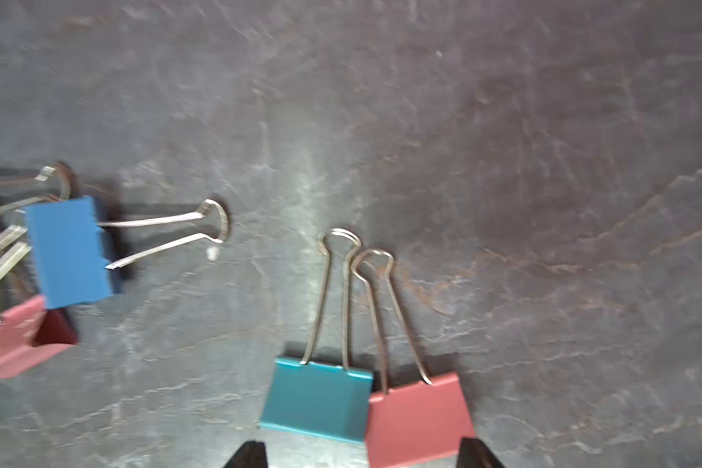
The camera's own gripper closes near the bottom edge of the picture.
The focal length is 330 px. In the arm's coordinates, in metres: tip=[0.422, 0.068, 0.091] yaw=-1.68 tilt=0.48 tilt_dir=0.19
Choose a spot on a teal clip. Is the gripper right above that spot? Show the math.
Teal clip: pixel (319, 396)
Spot straight below the gripper: (381, 378)
Offset right in the image: about -0.030 m
Offset up in the image: about -0.008 m
Image right, in the arm's axes = (cos(yaw), sin(yaw)) = (cos(-1.68), sin(-1.68)) = (-0.109, -0.994)
Image up, in the arm's axes = (-sin(yaw), cos(yaw)) = (0.994, -0.109)
Move = offset right * image right + offset up * image up = -0.030 * (-0.109, -0.994) + (-0.008) * (0.994, -0.109) = (-0.005, 0.031) m
New position = tip + move = (0.422, 0.068) + (-0.005, 0.031) = (0.417, 0.099) m
Distance to move = sqrt((-0.005)^2 + 0.031^2) = 0.031 m
Lined up (within 0.02 m)? 0.031 >= 0.02, so no
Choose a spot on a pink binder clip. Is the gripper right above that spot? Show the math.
Pink binder clip: pixel (420, 424)
Spot straight below the gripper: (381, 378)
Offset right in the image: about 0.020 m
Offset up in the image: about -0.018 m
Image right, in the arm's axes = (cos(yaw), sin(yaw)) = (cos(-1.68), sin(-1.68)) = (-0.109, -0.994)
Image up, in the arm's axes = (-sin(yaw), cos(yaw)) = (0.994, -0.109)
Move = offset right * image right + offset up * image up = 0.020 * (-0.109, -0.994) + (-0.018) * (0.994, -0.109) = (-0.020, -0.018) m
New position = tip + move = (0.422, 0.068) + (-0.020, -0.018) = (0.402, 0.050) m
Distance to move = sqrt((-0.020)^2 + (-0.018)^2) = 0.027 m
Lined up (within 0.02 m)? 0.027 >= 0.02, so no
